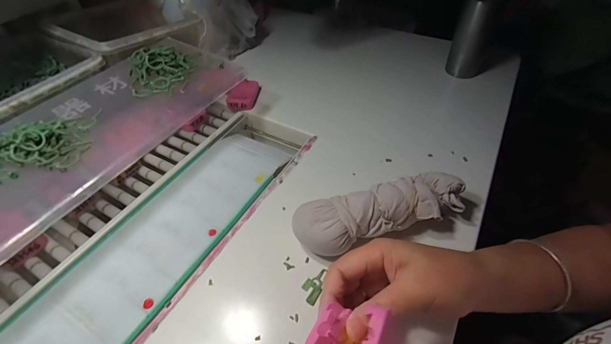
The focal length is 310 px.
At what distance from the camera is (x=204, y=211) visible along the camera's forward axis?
1.281ft

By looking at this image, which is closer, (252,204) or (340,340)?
(340,340)

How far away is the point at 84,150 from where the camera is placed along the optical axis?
1.097 ft

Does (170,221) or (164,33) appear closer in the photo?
(170,221)

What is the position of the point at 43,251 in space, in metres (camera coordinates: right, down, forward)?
(-0.313, 0.095, 0.370)

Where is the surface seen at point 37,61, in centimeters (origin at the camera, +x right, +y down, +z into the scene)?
(-43.4, -17.9, 50.2)

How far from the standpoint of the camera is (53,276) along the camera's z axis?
0.35 meters

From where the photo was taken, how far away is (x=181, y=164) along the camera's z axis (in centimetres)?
46.2

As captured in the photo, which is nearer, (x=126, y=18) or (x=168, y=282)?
(x=168, y=282)

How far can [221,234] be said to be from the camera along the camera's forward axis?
0.37 meters

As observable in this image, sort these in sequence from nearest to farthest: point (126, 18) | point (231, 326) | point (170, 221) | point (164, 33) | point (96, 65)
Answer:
point (231, 326), point (170, 221), point (96, 65), point (164, 33), point (126, 18)

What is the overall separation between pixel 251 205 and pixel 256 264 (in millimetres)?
82

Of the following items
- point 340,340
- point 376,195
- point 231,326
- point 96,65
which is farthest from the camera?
point 96,65

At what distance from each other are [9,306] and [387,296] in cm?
39.0

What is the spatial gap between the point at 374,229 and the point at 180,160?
0.999 ft

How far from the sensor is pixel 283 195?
41.8cm

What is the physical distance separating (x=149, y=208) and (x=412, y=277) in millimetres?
322

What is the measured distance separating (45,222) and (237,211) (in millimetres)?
188

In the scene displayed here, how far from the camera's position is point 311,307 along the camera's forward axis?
317 millimetres

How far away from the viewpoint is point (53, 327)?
0.990 feet

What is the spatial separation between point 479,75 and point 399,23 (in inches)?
10.69

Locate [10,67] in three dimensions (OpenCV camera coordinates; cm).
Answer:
(-46.9, -16.6, 49.2)

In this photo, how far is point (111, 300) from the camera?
0.32 metres
